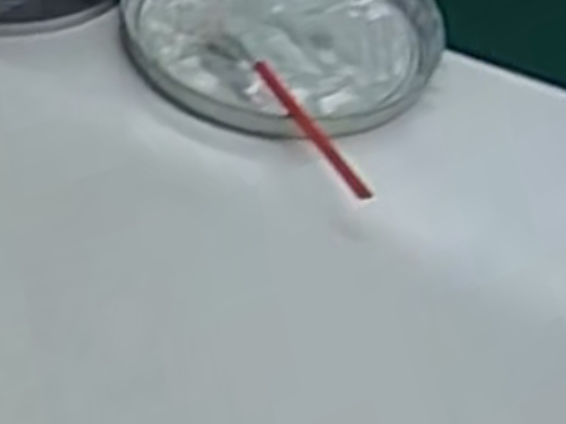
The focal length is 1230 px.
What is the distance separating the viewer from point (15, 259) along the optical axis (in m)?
0.395

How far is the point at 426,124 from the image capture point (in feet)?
1.563

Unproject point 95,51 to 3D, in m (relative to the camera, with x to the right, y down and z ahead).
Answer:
(-0.073, -0.063, 0.477)

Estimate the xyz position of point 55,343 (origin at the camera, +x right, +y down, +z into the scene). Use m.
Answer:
(-0.070, 0.041, 0.375)

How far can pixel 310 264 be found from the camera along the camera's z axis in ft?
1.370

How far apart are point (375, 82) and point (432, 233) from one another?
7.5 centimetres

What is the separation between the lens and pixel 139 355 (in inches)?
14.89

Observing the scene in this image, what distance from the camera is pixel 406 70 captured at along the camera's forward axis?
49.8 centimetres

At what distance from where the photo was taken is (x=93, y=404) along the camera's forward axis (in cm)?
35.9

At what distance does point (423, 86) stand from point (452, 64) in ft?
0.061

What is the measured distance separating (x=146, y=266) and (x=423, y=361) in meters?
0.094

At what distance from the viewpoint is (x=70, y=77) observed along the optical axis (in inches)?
18.17

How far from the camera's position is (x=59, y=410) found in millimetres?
356

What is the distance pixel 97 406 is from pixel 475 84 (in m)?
0.220

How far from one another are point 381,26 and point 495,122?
0.215 ft

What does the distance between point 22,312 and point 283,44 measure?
0.570ft

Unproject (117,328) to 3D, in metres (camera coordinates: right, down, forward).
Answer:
(-0.052, 0.037, 0.382)

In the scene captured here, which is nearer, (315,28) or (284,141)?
(284,141)

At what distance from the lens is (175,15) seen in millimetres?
497
